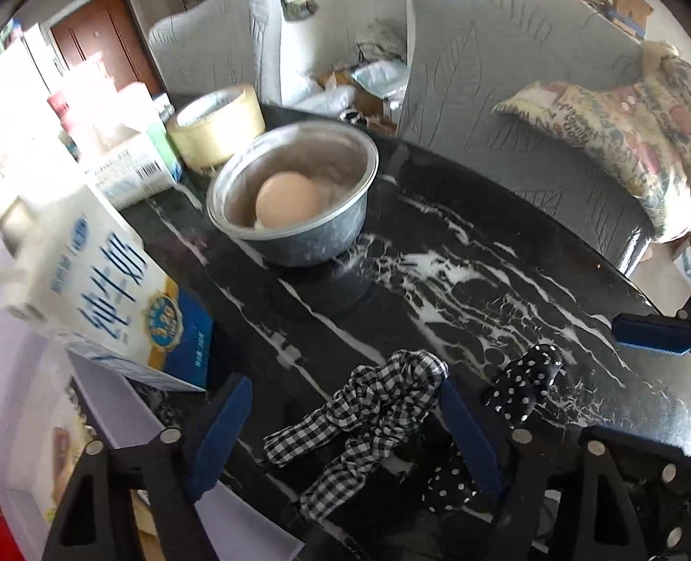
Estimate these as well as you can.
### am i right that the barcoded box at pixel (132,169) is further from camera than the black polka-dot scrunchie at pixel (523,385)
Reply YES or NO.
YES

### Estimate how far from the lens the surface at (361,350) is. [cm]
15 centimeters

### What is the distance between the camera and the black marble table at pixel (485,282)? [cm]
17 centimeters

### Identify whichever of the surface at (457,188) and the metal bowl at pixel (296,202) lies farther from the camera.
the surface at (457,188)

